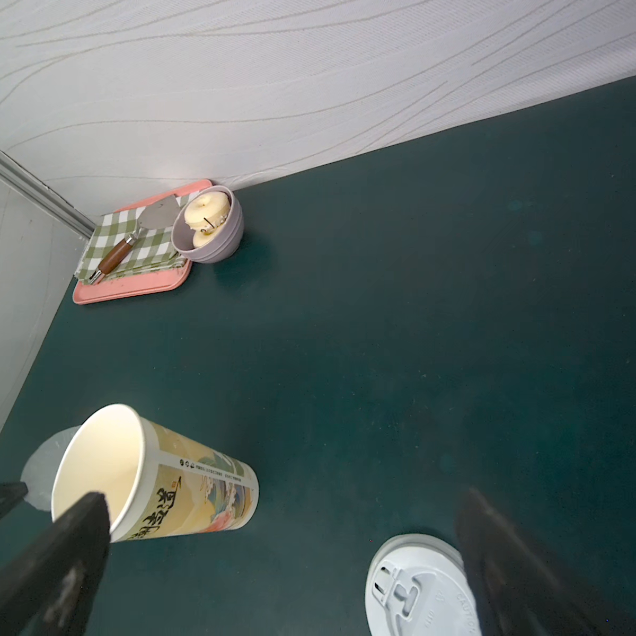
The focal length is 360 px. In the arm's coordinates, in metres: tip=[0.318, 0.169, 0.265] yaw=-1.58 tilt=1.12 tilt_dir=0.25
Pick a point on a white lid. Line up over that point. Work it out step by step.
White lid: pixel (419, 599)
Going straight down, the gripper lands at: (423, 556)
Offset right in the picture ≈ -0.009 m
Offset up in the picture ≈ -0.025 m
Picture right, in the arm's axes = (cos(yaw), sin(yaw)) = (cos(-1.58), sin(-1.58)) = (-0.009, -1.000)
Picture up, in the arm's axes = (-sin(yaw), cos(yaw)) = (1.000, -0.009)
Move = offset right · picture right + offset up · picture up = -0.009 · (-0.009, -1.000) + (-0.025) · (1.000, -0.009) = (-0.025, 0.009) m
Target = tip + move = (0.318, 0.169) + (-0.025, 0.009) = (0.293, 0.178) m
Length of the move = √((-0.025)² + 0.009²) = 0.027 m
Lined up already (within 0.02 m)? 0.027 ≥ 0.02, so no
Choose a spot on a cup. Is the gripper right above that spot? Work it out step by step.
Cup: pixel (171, 486)
Going straight down, the gripper lands at: (423, 556)
Offset right in the picture ≈ -0.143 m
Offset up in the picture ≈ 0.037 m
Picture right, in the arm's axes = (cos(yaw), sin(yaw)) = (cos(-1.58), sin(-1.58)) = (-0.009, -1.000)
Picture up, in the arm's axes = (-sin(yaw), cos(yaw)) = (1.000, -0.009)
Move = offset right · picture right + offset up · picture up = -0.143 · (-0.009, -1.000) + 0.037 · (1.000, -0.009) = (0.038, 0.143) m
Target = tip + move = (0.318, 0.169) + (0.038, 0.143) = (0.356, 0.312) m
Length of the move = √(0.038² + 0.143²) = 0.148 m
Lined up (within 0.02 m)? 0.148 ≥ 0.02, so no
